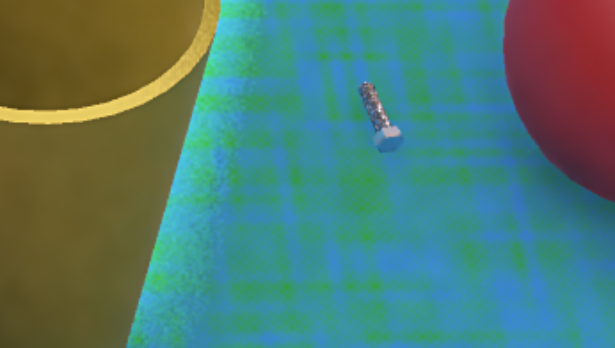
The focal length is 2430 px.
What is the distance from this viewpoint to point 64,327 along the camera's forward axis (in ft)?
1.549

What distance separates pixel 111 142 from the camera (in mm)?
427

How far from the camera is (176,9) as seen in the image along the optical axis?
0.460 metres

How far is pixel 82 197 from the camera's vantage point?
0.437 metres

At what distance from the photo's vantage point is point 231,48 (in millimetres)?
585
